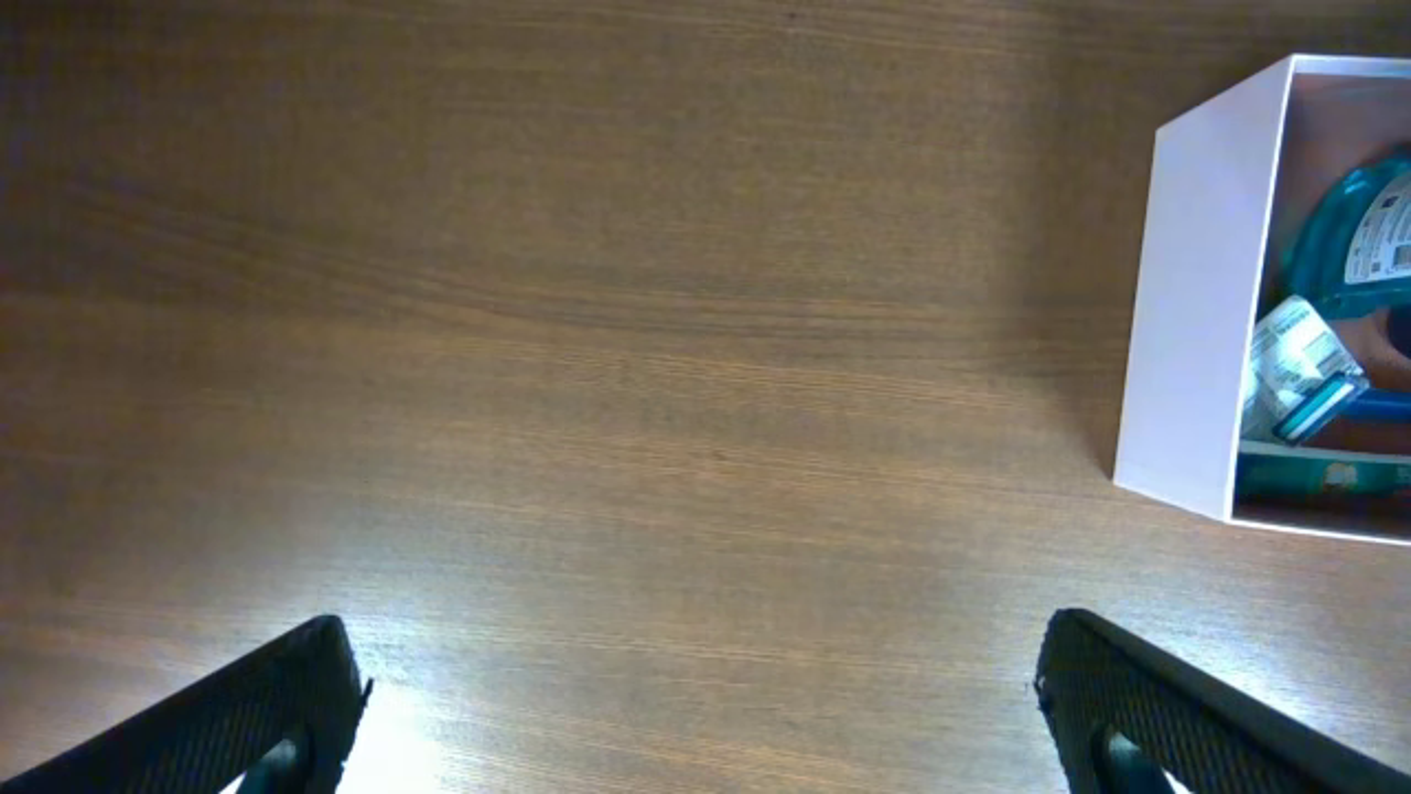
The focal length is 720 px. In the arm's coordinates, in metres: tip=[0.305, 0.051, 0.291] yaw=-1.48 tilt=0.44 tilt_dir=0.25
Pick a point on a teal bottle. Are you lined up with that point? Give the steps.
Teal bottle: at (1350, 256)
Where the gripper would land: (745, 447)
Gap right in the picture ~ 0.284 m
Gap up in the picture ~ 0.099 m
Picture right, in the arm's axes = (cos(yaw), sin(yaw)) = (cos(-1.48), sin(-1.48)) = (0.091, -0.996)
Picture up, in the arm's axes = (-sin(yaw), cos(yaw)) = (0.996, 0.091)
Move = gap right * picture right + gap up * picture up = 0.284 * (0.091, -0.996) + 0.099 * (0.996, 0.091) = (0.124, -0.274) m
Goal = tip + move = (0.305, 0.051) + (0.124, -0.274) = (0.429, -0.223) m
Distance to move = sqrt(0.124**2 + (-0.274)**2) = 0.301 m
Lined up (within 0.02 m)? 0.301 >= 0.02, so no
